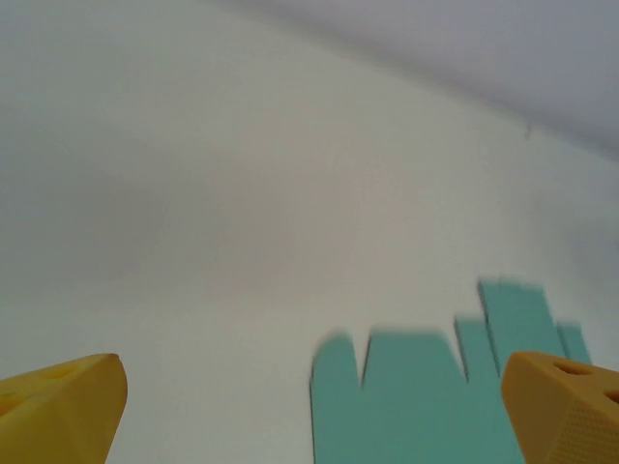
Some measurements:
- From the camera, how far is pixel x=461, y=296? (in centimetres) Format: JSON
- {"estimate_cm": 35.0}
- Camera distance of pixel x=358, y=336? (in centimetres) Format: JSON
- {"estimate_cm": 28.5}
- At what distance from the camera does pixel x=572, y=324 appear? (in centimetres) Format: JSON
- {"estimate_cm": 40.2}
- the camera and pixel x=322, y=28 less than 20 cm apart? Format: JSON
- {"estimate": false}
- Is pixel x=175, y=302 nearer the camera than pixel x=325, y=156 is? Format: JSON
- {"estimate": true}
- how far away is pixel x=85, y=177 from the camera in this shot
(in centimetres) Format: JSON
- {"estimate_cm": 24.3}
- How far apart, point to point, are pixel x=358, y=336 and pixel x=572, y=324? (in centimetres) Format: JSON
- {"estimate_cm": 27.3}
